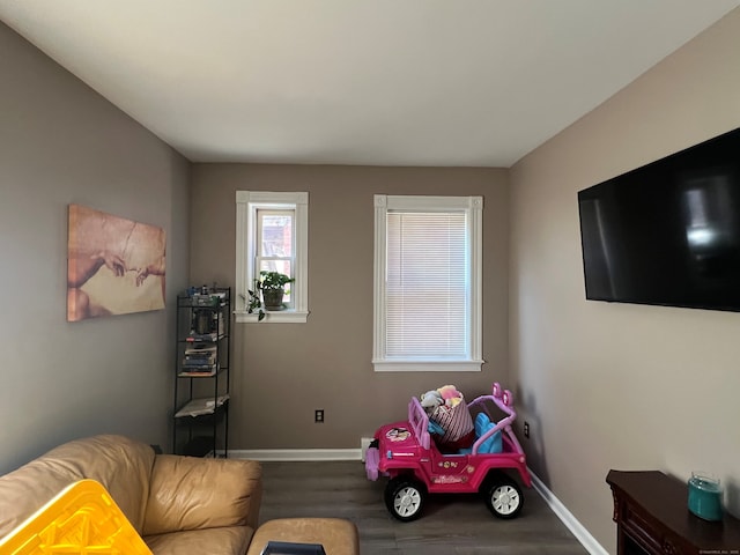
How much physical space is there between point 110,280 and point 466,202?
2778mm

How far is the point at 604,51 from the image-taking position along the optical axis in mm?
1777

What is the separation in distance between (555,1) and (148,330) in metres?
2.93

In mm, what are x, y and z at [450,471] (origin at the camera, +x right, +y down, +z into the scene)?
(553, 1332, 2756)

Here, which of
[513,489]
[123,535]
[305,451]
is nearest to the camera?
[123,535]

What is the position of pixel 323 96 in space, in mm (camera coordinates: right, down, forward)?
(-260, -1005, 2225)

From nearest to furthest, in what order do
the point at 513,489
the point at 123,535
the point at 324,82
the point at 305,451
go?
the point at 123,535
the point at 324,82
the point at 513,489
the point at 305,451

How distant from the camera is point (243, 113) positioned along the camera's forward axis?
2463mm

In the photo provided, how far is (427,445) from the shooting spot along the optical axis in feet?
8.98

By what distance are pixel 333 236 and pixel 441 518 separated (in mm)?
2304

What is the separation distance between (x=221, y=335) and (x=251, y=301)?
1.32 feet

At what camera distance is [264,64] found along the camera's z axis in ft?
6.23

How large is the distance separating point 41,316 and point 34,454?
61 centimetres

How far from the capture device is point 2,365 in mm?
1620

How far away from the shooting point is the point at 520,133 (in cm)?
278

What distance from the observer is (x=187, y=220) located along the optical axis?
3.42 meters

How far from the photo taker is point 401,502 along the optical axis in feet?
8.74

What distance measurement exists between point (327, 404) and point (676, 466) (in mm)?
2488

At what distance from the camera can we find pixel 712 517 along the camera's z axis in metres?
1.43

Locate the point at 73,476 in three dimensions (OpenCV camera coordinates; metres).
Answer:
(-1.17, 0.79, 1.58)

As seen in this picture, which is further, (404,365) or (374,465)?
(404,365)

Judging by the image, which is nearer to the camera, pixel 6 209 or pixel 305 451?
pixel 6 209

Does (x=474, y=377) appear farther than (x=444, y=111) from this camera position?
Yes
